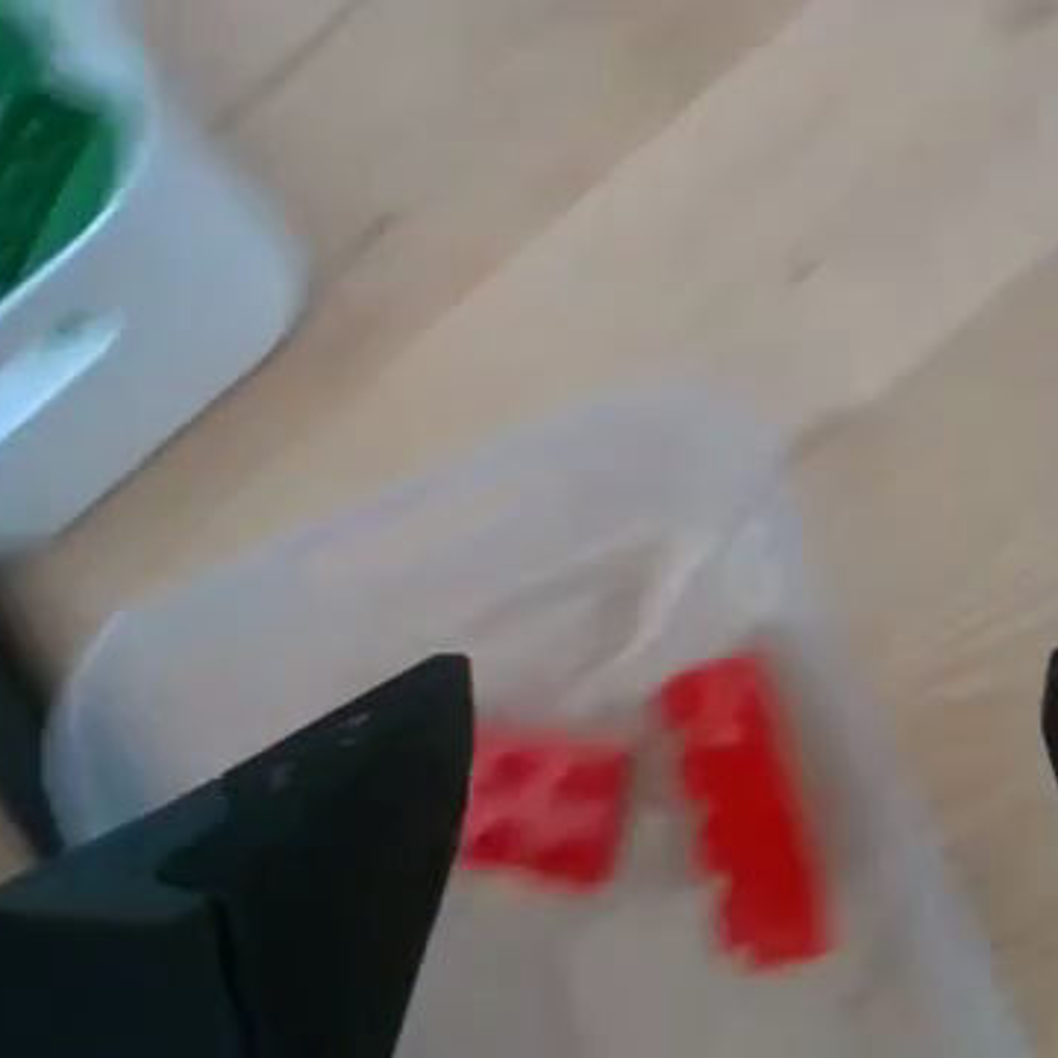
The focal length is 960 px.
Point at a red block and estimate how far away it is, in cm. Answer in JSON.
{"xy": [756, 850], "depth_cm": 22.5}
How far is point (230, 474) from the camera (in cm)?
26.4
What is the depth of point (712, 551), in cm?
25.0
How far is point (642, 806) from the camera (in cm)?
24.3
